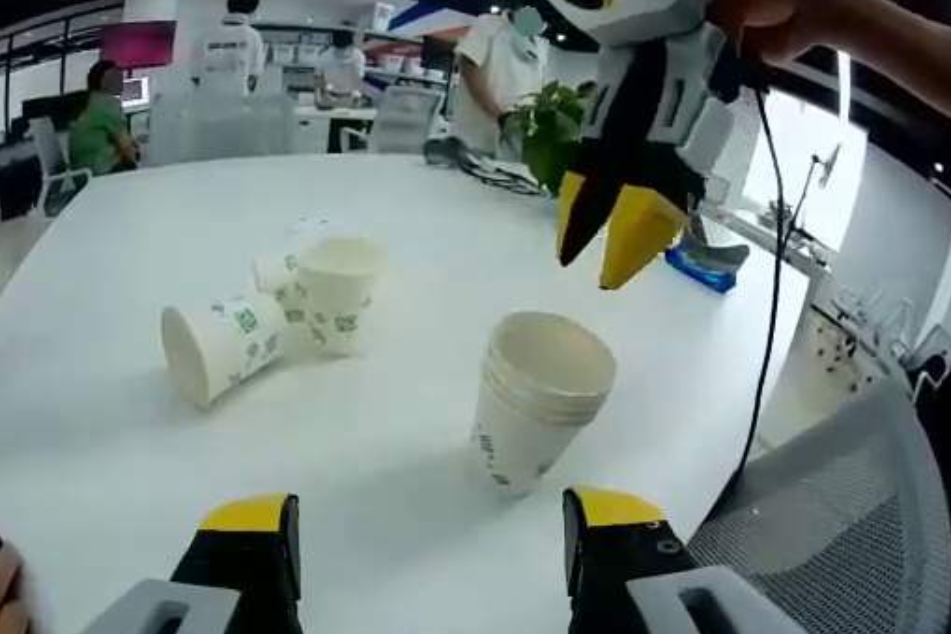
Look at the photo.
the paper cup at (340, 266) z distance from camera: 31 centimetres
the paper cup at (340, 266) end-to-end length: 10 centimetres
